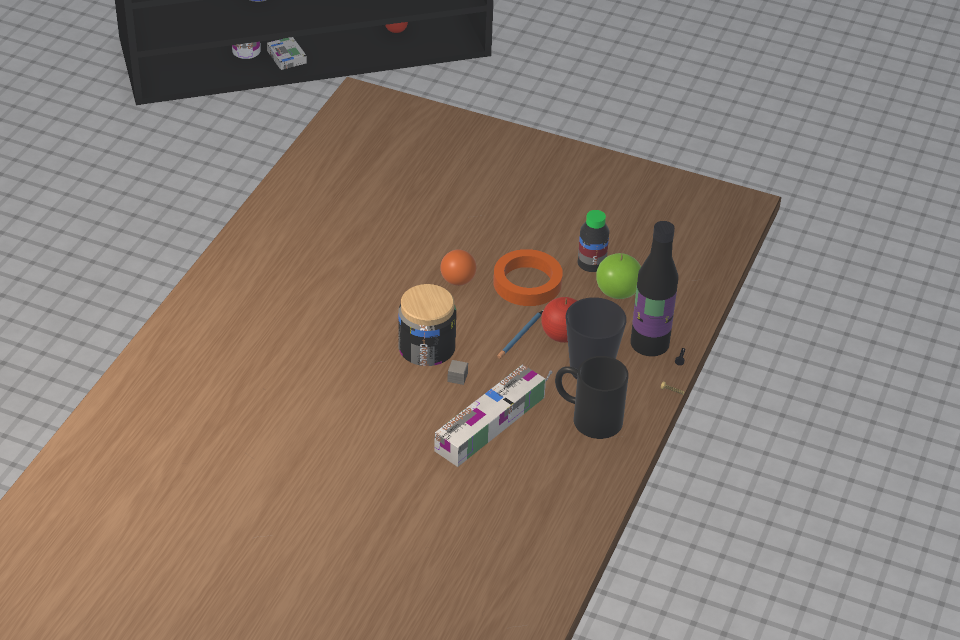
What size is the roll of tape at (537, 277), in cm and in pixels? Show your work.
Actual span ≈ 10.5 cm
Endpoints: (494, 277), (561, 277)
Apparent span = 561 − 494 = 67 px
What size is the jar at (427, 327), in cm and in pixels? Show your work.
Actual span ≈ 12.1 cm
Endpoints: (427, 284), (427, 365)
Apparent span = 365 − 284 = 81 px
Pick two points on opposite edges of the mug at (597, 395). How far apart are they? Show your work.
Actual span ≈ 11.6 cm
Endpoints: (585, 360), (611, 436)
Apparent span = √((611 − 585)² + (436 − 360)²) = 80 px
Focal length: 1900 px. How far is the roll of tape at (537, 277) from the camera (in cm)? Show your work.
Depth = focal length × actual span ÷ apparent span = 1900 × 10.5 ÷ 67 = 297.8 cm
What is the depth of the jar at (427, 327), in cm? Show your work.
Depth = focal length × actual span ÷ apparent span = 1900 × 12.1 ÷ 81 = 283.8 cm
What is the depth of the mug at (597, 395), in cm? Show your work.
Depth = focal length × actual span ÷ apparent span = 1900 × 11.6 ÷ 80 = 275.5 cm
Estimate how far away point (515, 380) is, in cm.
278.4
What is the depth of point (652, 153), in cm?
457.1
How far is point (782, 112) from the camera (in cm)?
470.8
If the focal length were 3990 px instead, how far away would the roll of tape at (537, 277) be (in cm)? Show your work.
Depth = focal length × actual span ÷ apparent span = 3990 × 10.5 ÷ 67 = 625.3 cm
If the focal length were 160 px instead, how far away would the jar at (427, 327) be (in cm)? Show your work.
Depth = focal length × actual span ÷ apparent span = 160 × 12.1 ÷ 81 = 23.9 cm
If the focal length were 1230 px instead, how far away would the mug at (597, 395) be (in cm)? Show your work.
Depth = focal length × actual span ÷ apparent span = 1230 × 11.6 ÷ 80 = 178.3 cm
